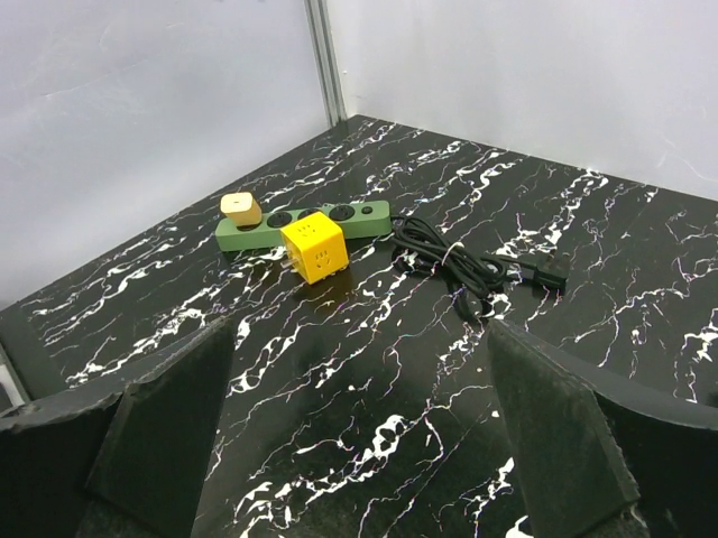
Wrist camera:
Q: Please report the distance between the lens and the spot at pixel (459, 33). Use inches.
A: 26.9 inches
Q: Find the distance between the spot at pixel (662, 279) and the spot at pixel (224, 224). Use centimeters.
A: 55.6 centimeters
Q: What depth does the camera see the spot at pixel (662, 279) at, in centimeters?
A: 48.2 centimeters
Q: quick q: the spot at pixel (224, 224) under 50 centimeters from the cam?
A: no
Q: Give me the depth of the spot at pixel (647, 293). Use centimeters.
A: 47.1 centimeters
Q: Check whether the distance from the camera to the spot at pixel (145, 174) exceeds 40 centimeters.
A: yes
